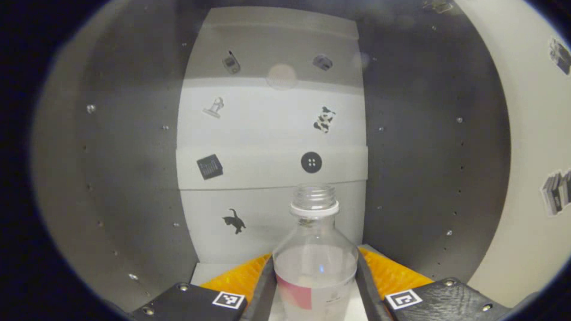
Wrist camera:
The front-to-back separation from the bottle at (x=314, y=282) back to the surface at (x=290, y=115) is 24.5 centimetres.
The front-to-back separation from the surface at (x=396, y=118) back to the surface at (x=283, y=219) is 6.2 centimetres.
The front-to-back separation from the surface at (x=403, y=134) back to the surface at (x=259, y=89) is 6.5 centimetres.
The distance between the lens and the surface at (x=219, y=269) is 30.5 centimetres.
